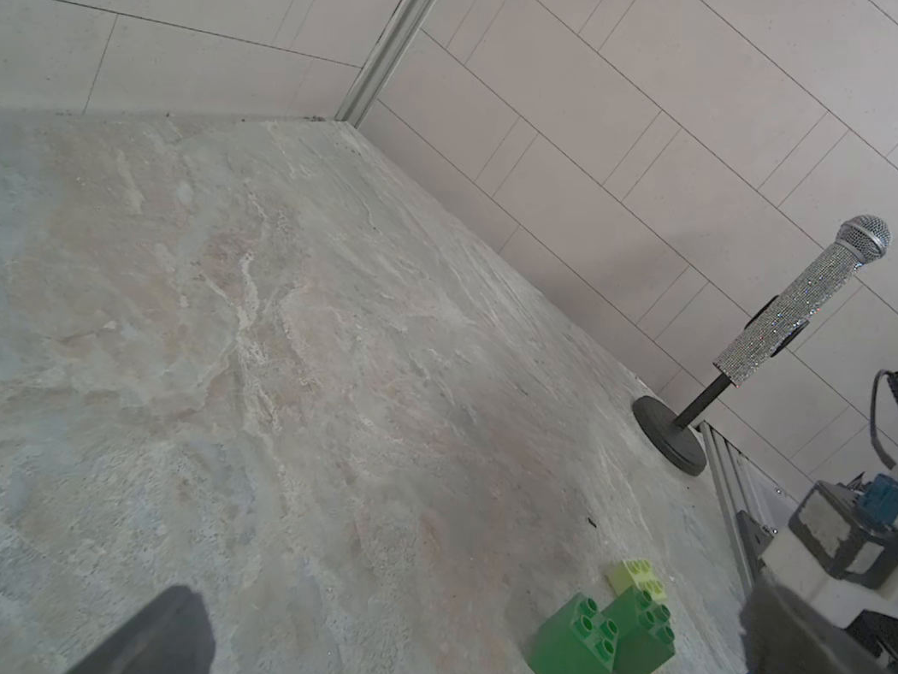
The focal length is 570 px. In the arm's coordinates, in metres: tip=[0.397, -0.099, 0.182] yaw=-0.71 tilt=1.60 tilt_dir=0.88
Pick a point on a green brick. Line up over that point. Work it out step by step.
Green brick: pixel (576, 642)
Going straight down, the gripper lands: below the image
Error right in the image ≈ 0.165 m
Error up in the image ≈ 0.141 m
Image right, in the arm's axes = (cos(yaw), sin(yaw)) = (cos(-0.71), sin(-0.71)) = (0.758, -0.652)
Image up, in the arm's axes = (-sin(yaw), cos(yaw)) = (0.652, 0.758)
Move = error right × image right + error up × image up = 0.165 × (0.758, -0.652) + 0.141 × (0.652, 0.758) = (0.217, -0.001) m
Target = tip + move = (0.397, -0.099) + (0.217, -0.001) = (0.614, -0.100) m
Length of the move = √(0.217² + (-0.001)²) = 0.217 m
Lined up to begin with (within 0.02 m)? 0.217 ≥ 0.02, so no
